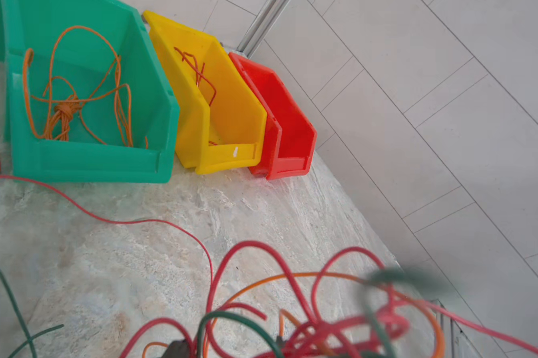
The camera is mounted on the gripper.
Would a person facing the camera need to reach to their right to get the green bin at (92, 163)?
yes
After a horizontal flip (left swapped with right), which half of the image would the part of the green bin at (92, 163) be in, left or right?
right
